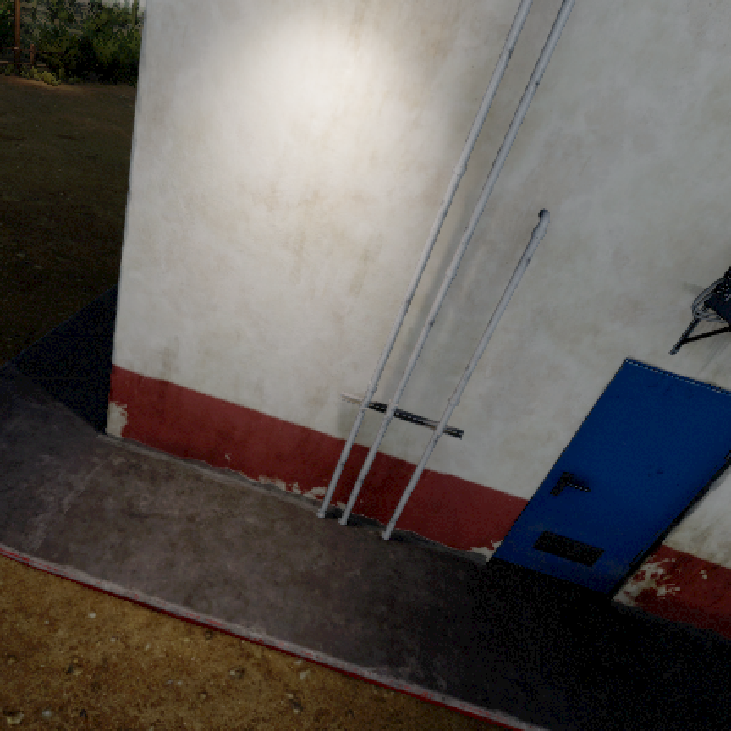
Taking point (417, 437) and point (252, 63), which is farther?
point (417, 437)

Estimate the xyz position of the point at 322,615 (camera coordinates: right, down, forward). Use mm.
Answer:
(-329, 1826, 3897)

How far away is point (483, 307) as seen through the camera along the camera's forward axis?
3.85m

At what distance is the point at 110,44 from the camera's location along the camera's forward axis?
20.9 meters

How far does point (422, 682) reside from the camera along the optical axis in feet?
12.3

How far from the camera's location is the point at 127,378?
4.34 m

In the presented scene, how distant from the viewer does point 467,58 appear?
318 cm

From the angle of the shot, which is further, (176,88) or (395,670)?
(395,670)

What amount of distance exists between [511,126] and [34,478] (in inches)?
164

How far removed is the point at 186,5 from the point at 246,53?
42 cm

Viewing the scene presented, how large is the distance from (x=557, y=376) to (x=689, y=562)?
2147mm

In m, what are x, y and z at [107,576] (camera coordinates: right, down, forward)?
(-1.79, 1.46, 3.54)

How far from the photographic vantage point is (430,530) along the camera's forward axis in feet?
15.9

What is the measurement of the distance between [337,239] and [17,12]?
20349 mm

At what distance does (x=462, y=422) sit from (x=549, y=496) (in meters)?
1.06

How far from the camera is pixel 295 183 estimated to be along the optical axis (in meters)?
3.54

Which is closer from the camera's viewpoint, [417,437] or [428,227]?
[428,227]

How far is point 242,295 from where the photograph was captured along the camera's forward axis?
3930 millimetres

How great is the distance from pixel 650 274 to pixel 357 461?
2.48 meters

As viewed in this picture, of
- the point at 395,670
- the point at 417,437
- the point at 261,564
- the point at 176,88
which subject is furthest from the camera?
the point at 417,437

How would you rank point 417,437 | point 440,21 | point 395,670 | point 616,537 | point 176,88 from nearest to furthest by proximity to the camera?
point 440,21, point 176,88, point 395,670, point 417,437, point 616,537

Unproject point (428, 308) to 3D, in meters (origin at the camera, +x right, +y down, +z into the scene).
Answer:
(0.42, -0.39, 3.89)

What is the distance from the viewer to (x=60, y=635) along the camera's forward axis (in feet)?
10.4
